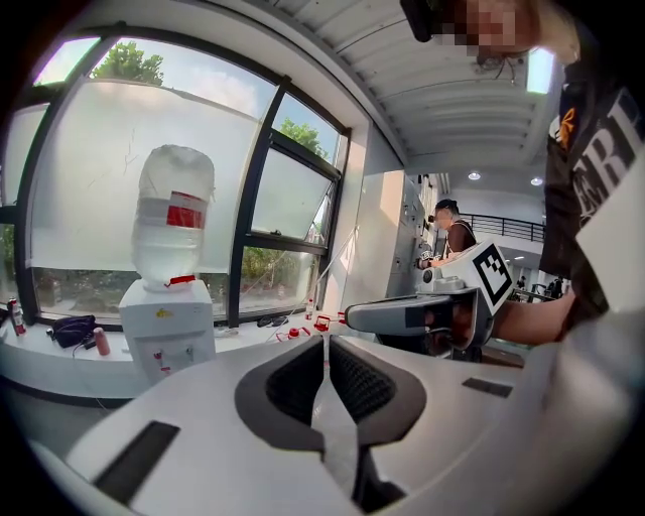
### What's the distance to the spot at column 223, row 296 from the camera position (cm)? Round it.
102 centimetres

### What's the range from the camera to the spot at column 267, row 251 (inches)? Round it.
50 inches

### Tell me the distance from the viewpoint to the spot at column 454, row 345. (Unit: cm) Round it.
12 centimetres

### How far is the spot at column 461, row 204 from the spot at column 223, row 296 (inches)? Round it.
292 inches

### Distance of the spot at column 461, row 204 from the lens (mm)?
4532 millimetres

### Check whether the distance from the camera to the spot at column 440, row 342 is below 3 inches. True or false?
false

